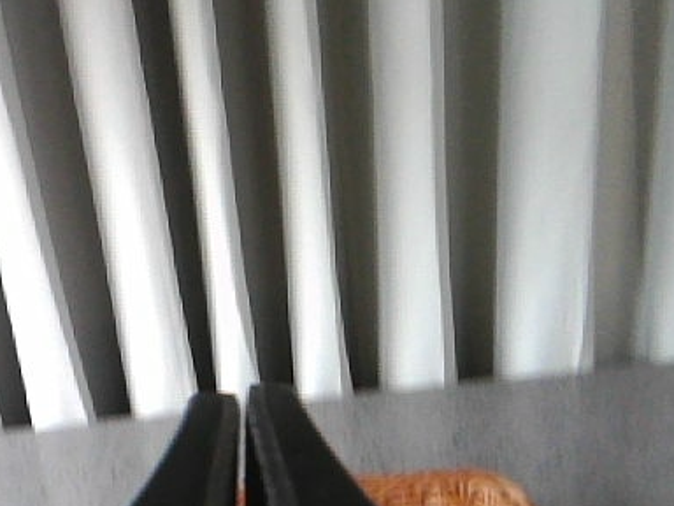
Question: Of pixel 476,322 and pixel 313,118, which has the smaller depth?
Answer: Pixel 313,118.

Question: In this picture, how far from the camera is pixel 97,159? (in millimetres) No need to be exact. Don't use digits.
Answer: Six hundred seventy-seven millimetres.

Question: Compute the depth of pixel 34,50 in camera coordinates. (in millimetres) No need to be exact. Don't use digits.
Answer: Six hundred fifty-four millimetres.

Question: Where along the depth axis is pixel 167,36, counting from the camera? (in millimetres) No need to be exact. Don't use digits.
Answer: Six hundred sixty-nine millimetres.

Question: What's the distance from my viewpoint to pixel 313,348? (in millimetres) No need to be exact. Don't use digits.
Answer: Seven hundred sixty-three millimetres.

